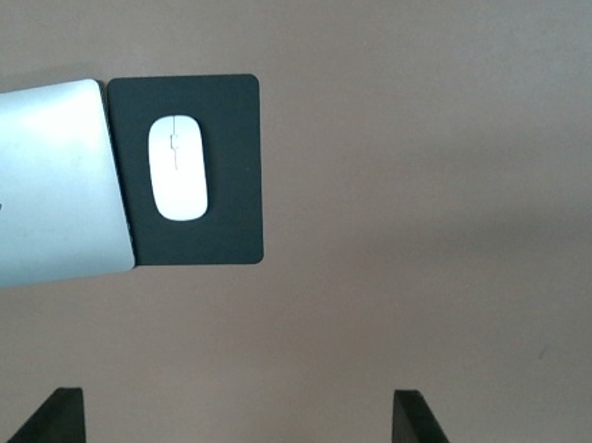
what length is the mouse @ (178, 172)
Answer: Roughly 11.7 centimetres at its longest.
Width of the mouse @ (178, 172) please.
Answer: Somewhere near 5.8 centimetres.
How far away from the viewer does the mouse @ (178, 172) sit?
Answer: Around 57.1 centimetres.
